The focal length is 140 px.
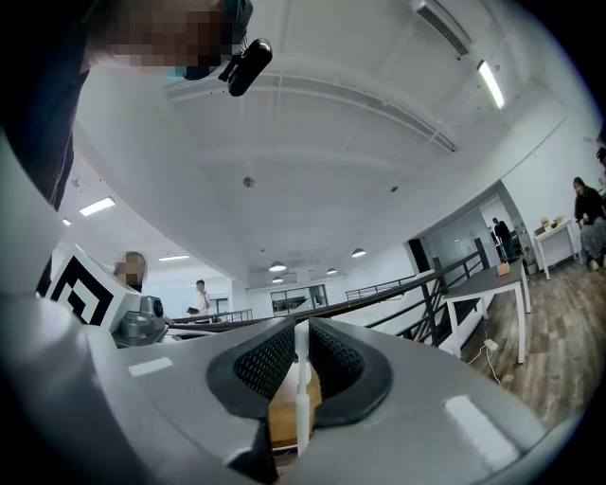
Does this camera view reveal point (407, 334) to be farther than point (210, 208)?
No

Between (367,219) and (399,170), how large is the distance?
7.397ft

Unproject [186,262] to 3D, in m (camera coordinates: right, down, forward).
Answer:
(-4.425, 0.656, 4.472)

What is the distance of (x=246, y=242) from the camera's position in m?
4.930

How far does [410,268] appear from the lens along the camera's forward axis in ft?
14.213

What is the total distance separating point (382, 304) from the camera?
18.162 ft

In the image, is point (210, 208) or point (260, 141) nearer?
point (260, 141)

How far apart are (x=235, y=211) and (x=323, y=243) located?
3.936m

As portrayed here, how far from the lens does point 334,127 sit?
2.021 m

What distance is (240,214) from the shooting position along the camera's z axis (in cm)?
366.8

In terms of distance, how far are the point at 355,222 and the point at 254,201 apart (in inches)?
143.69

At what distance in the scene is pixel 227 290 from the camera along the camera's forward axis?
16.119 ft

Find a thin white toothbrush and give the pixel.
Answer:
(301, 388)

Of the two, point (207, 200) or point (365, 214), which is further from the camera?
point (365, 214)

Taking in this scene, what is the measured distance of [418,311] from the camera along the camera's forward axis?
2570 mm

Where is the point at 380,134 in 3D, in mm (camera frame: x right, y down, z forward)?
(1485, -2156, 2193)

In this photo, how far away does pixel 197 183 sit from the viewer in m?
2.258

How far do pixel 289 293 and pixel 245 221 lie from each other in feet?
14.374
